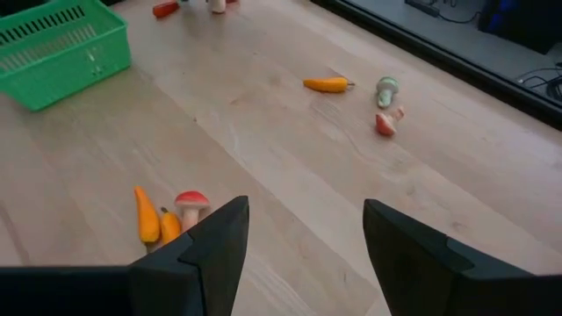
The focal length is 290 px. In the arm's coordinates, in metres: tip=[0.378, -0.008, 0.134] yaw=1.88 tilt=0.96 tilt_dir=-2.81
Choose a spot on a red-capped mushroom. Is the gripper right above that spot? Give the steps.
Red-capped mushroom: at (387, 121)
Going straight down, the gripper lands at: (303, 284)
Offset right in the image ≈ 0.098 m
Offset up in the image ≈ 0.162 m
Image right, in the arm's axes = (cos(yaw), sin(yaw)) = (cos(1.88), sin(1.88)) = (-0.304, 0.953)
Image up, in the arm's axes = (-sin(yaw), cos(yaw)) = (-0.953, -0.304)
Move = offset right · image right + offset up · image up = 0.098 · (-0.304, 0.953) + 0.162 · (-0.953, -0.304) = (-0.184, 0.044) m
New position = tip + move = (0.378, -0.008) + (-0.184, 0.044) = (0.194, 0.036) m
Distance to move = √((-0.184)² + 0.044²) = 0.189 m
Lined up (within 0.02 m)? 0.189 ≥ 0.02, so no
